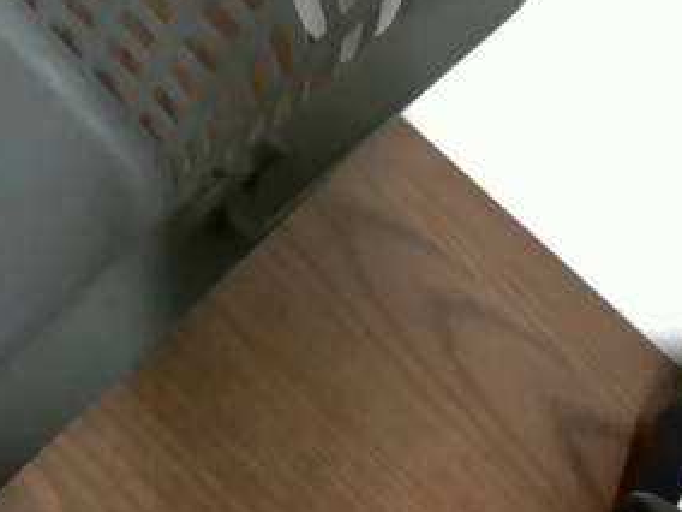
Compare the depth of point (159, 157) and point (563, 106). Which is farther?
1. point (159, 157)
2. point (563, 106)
2
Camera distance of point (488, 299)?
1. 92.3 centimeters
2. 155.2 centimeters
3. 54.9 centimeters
3
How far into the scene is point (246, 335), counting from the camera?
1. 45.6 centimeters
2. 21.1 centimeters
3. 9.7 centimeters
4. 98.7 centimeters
1
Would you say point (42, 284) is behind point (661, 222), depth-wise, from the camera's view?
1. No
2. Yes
1
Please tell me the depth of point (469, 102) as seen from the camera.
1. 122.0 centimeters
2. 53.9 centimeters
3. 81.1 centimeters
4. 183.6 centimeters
2
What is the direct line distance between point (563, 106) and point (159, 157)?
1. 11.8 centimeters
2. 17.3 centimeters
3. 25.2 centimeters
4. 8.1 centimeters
3
